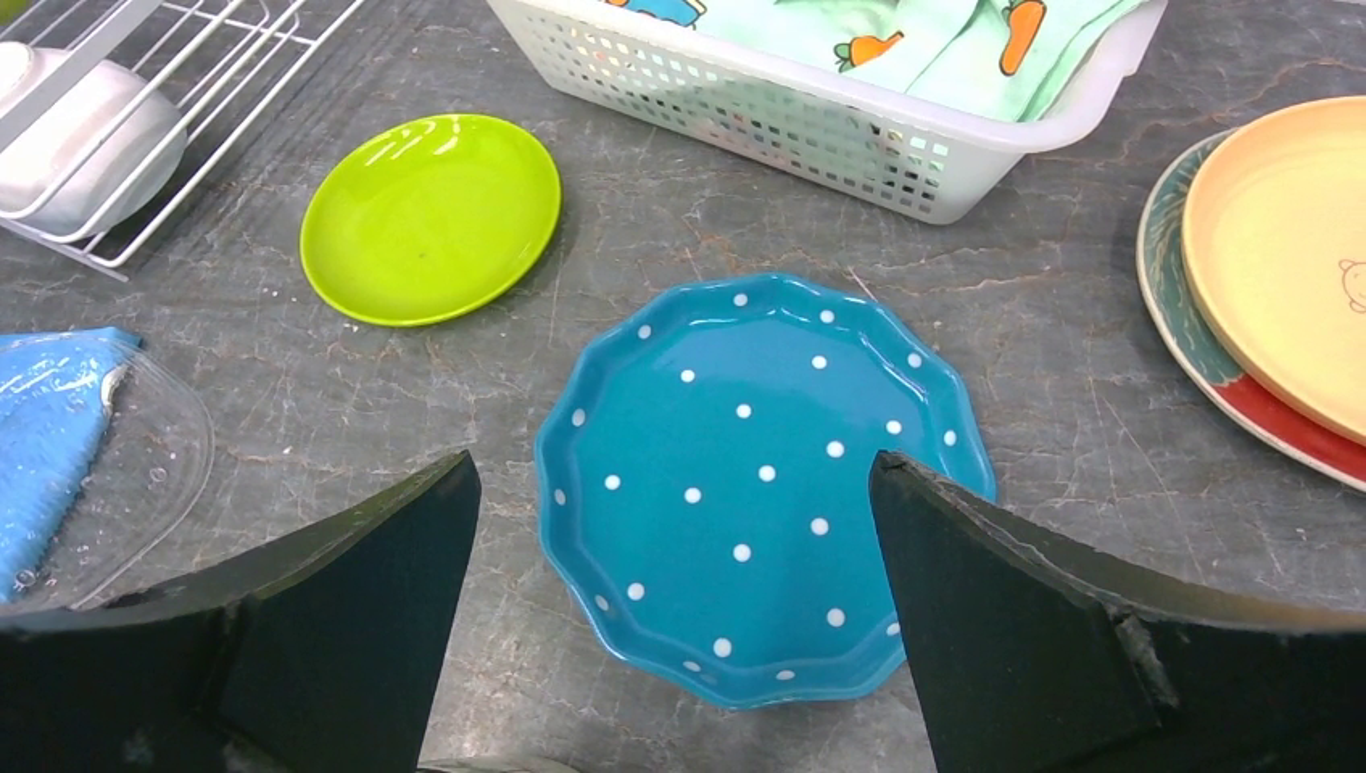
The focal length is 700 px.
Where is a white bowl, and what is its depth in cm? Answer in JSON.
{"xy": [41, 153], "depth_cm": 36.1}
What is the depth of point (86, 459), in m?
0.353
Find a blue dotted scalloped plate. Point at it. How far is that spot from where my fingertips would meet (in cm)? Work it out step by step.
Where the fingertips would meet: pixel (672, 467), depth ≈ 15.0 cm
Blue dotted scalloped plate: pixel (741, 395), depth ≈ 33.3 cm
Ahead = object depth − fingertip depth = 33.3 − 15.0 = 18.3 cm
Right of the fingertips ≈ 3.1 cm
Down from the fingertips ≈ -1.4 cm
Straight-line distance = √(ahead² + right² + down²) = √(18.3² + 3.1² + (-1.4)²) = 18.6 cm
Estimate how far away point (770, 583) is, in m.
0.293
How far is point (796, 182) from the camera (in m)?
0.401
